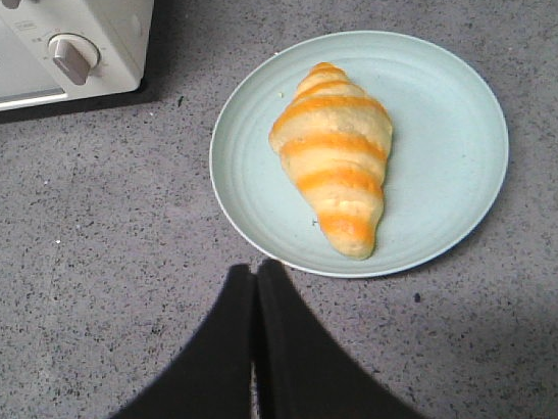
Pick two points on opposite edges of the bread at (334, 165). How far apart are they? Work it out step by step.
Real span ≈ 7.6 cm
Opposite edges: (298, 188), (392, 129)
Span in pixels = √((392 - 298)² + (188 - 129)²) = 111 px
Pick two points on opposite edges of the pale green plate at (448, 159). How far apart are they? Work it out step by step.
Real span ≈ 19.7 cm
Opposite edges: (210, 153), (507, 153)
Span in pixels = 507 - 210 = 297 px
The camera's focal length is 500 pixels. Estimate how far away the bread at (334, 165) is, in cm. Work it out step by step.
Distance = focal length × real span / span in pixels = 500 × 7.6 / 111 = 34.2 cm
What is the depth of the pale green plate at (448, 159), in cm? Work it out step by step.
Distance = focal length × real span / span in pixels = 500 × 19.7 / 297 = 33.2 cm
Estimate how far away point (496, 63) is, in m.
0.382
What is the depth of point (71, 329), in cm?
34.3
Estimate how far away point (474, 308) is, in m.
0.295
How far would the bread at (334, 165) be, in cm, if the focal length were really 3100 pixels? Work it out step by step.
Distance = focal length × real span / span in pixels = 3100 × 7.6 / 111 = 212.3 cm
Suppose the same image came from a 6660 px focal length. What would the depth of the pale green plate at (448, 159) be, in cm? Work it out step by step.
Distance = focal length × real span / span in pixels = 6660 × 19.7 / 297 = 441.8 cm
